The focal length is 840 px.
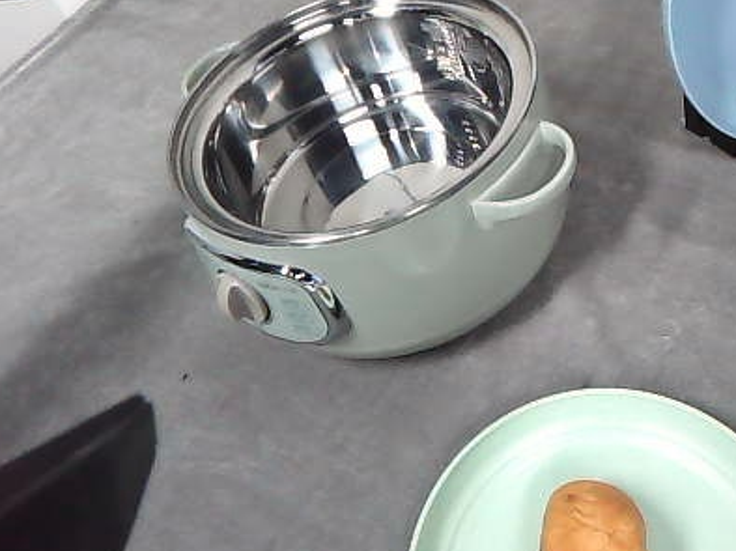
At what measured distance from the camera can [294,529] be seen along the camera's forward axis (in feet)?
1.68

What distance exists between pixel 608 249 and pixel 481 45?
161 millimetres

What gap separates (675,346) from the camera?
50.0 centimetres

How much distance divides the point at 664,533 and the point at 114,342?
41.0 cm

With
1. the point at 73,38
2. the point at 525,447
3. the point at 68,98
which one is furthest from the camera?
the point at 73,38

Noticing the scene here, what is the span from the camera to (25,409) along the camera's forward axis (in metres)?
0.64

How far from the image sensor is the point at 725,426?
43.4 cm

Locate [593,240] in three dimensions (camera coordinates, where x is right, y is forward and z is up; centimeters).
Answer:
(15.4, 56.7, 2.4)

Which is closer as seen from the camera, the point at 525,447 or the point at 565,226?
the point at 525,447

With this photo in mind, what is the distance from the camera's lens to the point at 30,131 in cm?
86.7

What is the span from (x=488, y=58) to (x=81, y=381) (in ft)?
1.20

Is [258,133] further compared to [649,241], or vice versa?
[258,133]

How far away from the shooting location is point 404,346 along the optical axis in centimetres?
51.9

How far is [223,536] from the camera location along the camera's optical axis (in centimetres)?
52.4

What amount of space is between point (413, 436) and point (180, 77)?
0.49 metres

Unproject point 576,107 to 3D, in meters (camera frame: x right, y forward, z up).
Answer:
(0.165, 0.651, 0.133)

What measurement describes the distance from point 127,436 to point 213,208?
406mm

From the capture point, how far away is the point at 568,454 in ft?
1.55

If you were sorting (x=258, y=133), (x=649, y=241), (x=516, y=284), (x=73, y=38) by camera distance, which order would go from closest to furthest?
(x=516, y=284), (x=649, y=241), (x=258, y=133), (x=73, y=38)

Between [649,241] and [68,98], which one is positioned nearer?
[649,241]

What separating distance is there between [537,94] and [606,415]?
190 millimetres

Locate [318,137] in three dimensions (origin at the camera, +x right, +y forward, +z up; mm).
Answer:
(-36, 620, 101)

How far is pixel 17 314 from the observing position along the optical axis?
2.305ft
